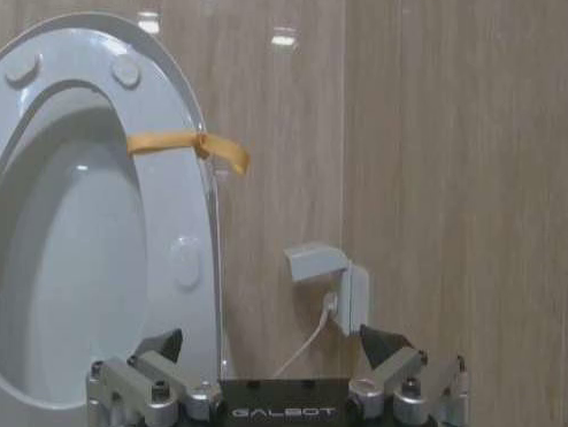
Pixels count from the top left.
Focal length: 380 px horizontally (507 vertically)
> Identify the one closer to the camera: point <403, 208> or point <560, 421>.
point <560, 421>
> Which is more close to camera, point <481, 388> or point <552, 367>?
point <552, 367>
> Find the distance between point <267, 343> and the camera. Report lengths in mm.
about 770 millimeters
> Along the optical axis, what's the offset from point <52, 417> to point <411, 86> (mm)?
about 240 millimeters
> How far would I have to move to get from point <481, 388> to point <52, 417> in a straight line (mm)?
about 492 millimeters
> Checking: how far is point <552, 367> from point <560, 421> (mm)?
about 36 millimeters
